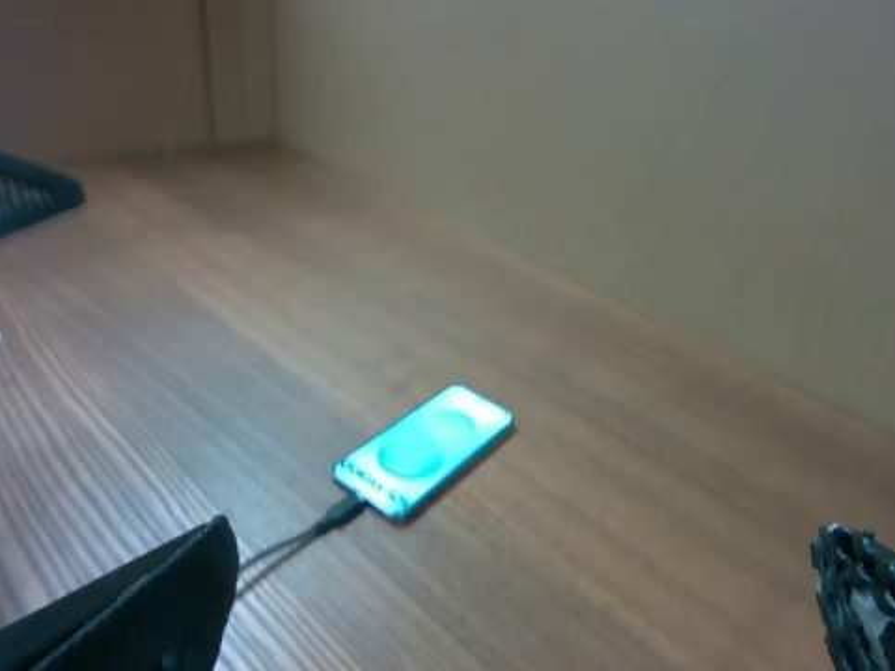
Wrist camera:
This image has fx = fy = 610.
How far apart sideways are the gripper tips and the phone, and in what direction (cm)? Tell me briefly. The left/right displacement of the phone relative to the tool tip is 8.5 centimeters left.
how far ahead of the gripper tips is the phone along its axis
Measure in cm. Tell me briefly. The approach depth from the fingertips to the phone is about 30.9 centimeters.
